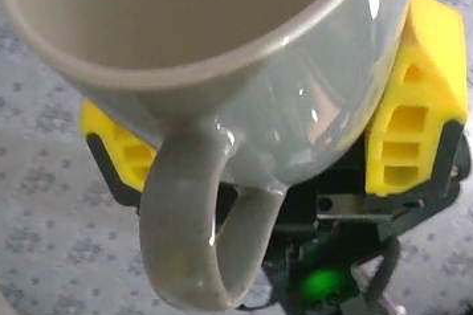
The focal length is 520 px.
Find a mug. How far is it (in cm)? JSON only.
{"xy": [184, 3], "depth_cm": 10.7}
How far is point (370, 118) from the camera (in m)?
0.140
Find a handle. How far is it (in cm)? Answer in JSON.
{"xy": [202, 269], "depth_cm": 8.9}
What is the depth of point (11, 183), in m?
0.700
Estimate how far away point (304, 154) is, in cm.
12.3
